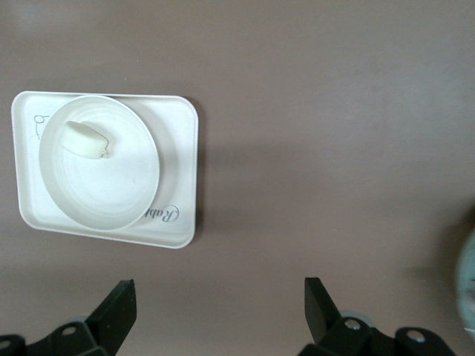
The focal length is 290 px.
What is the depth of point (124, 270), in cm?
46.1
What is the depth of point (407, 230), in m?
0.367
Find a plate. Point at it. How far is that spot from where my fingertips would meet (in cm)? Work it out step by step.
Where the fingertips would meet: at (220, 283), depth ~ 16.4 cm
Plate: at (105, 193), depth ~ 43.7 cm
Forward = object depth - fingertip depth = 43.7 - 16.4 = 27.3 cm
Right of the fingertips ~ -19.4 cm
Down from the fingertips ~ -3.8 cm
Straight-line distance = sqrt(forward**2 + right**2 + down**2) = sqrt(27.3**2 + (-19.4)**2 + (-3.8)**2) = 33.7 cm
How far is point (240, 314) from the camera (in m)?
0.435
